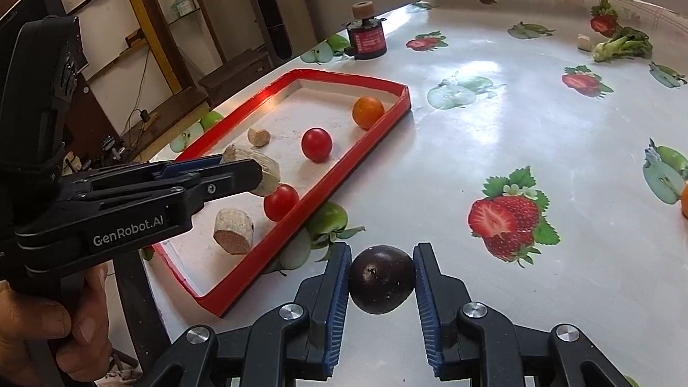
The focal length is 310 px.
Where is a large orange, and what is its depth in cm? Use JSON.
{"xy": [367, 111], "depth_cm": 32.5}
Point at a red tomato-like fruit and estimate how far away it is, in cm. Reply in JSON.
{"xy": [279, 203], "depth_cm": 25.5}
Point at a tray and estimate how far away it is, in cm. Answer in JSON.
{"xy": [305, 99], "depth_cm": 42.1}
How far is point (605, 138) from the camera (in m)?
0.27
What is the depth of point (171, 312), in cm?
21.4
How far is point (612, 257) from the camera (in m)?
0.18
